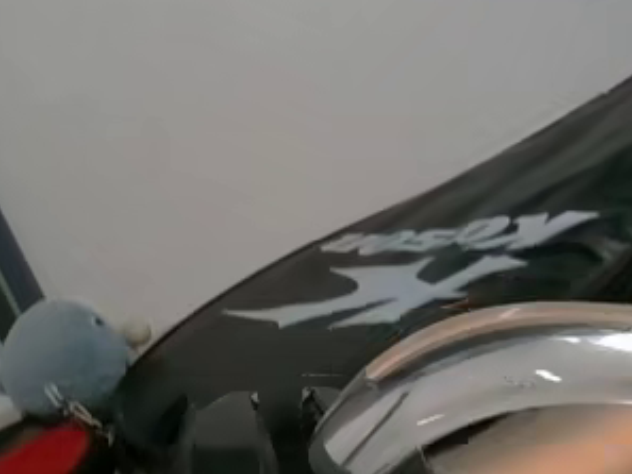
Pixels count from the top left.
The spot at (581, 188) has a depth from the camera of 412 mm.
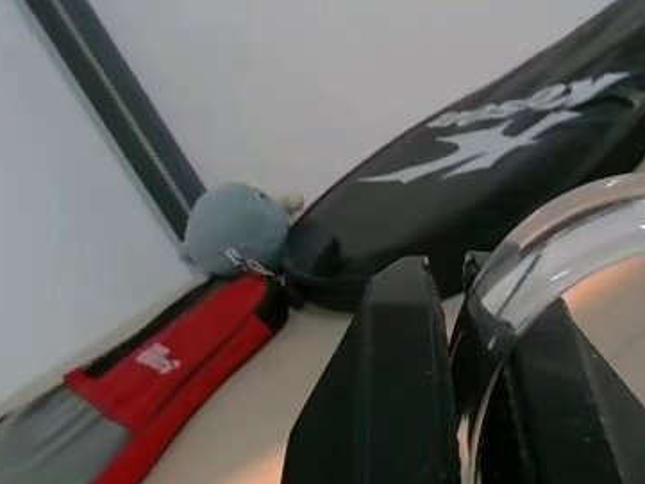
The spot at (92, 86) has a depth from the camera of 757 mm.
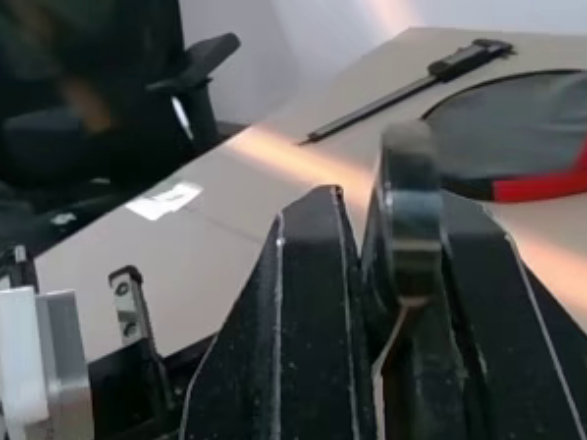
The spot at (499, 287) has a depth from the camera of 73 mm.
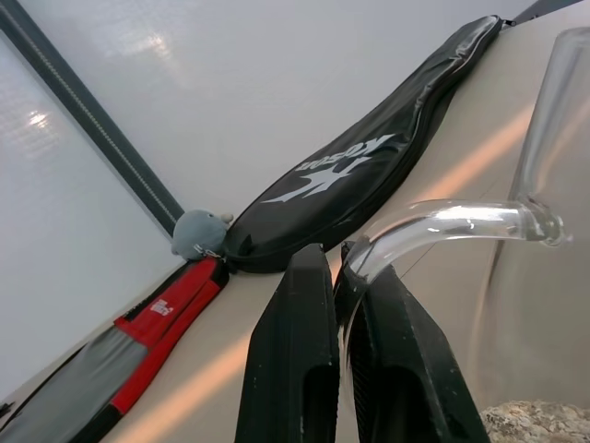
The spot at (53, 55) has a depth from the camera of 643 mm.
